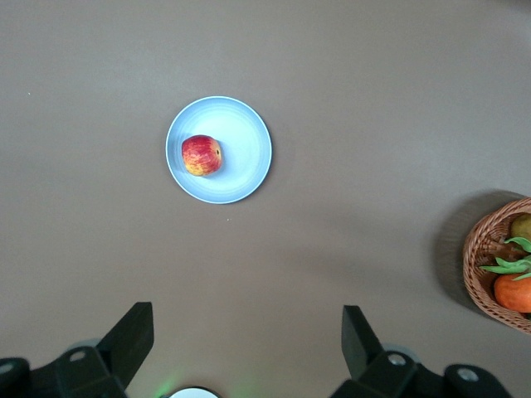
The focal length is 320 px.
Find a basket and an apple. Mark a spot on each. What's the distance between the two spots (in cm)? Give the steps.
Basket: pixel (484, 242), depth ≈ 60.7 cm
Apple: pixel (200, 149), depth ≈ 55.1 cm
Offset in the image plane ≈ 55.3 cm
Depth offset = 60.7 − 55.1 = 5.6 cm
Distance = √(offset in the image plane² + depth offset²) = √(55.3² + 5.6²) = 55.6 cm
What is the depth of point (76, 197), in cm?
65.3
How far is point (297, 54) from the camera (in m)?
0.594
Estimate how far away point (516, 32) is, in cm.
57.6
